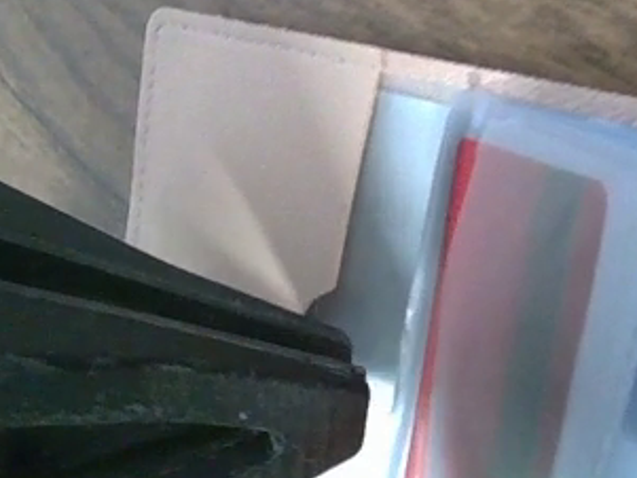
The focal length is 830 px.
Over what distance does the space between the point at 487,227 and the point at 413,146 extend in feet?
0.07

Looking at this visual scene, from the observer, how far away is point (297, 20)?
0.15 m

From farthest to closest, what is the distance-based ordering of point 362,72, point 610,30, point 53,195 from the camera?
point 53,195
point 362,72
point 610,30

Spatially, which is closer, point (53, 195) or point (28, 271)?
point (28, 271)

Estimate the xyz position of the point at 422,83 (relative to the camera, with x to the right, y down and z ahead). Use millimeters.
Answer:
(17, -25, 134)

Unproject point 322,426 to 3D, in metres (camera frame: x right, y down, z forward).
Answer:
(0.001, 0.028, 0.125)

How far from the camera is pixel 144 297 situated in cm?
12.2

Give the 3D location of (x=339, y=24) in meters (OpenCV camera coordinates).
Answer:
(0.004, -0.038, 0.146)

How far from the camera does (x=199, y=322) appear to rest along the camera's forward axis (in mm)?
125

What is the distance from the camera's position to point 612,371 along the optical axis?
8.9 cm

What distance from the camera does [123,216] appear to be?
0.625 ft

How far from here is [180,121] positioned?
0.572ft

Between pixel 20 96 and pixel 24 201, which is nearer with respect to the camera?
pixel 24 201

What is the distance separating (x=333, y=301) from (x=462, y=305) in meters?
0.03

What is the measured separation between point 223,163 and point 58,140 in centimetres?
5.9

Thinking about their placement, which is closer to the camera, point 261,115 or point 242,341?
point 242,341

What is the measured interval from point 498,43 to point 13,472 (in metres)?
0.10

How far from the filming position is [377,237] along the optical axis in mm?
143

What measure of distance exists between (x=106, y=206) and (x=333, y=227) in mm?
68

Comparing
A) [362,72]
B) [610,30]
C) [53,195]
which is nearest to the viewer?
[610,30]

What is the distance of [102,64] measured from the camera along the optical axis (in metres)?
0.19

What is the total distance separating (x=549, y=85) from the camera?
0.12 meters

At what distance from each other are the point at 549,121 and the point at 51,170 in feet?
0.44
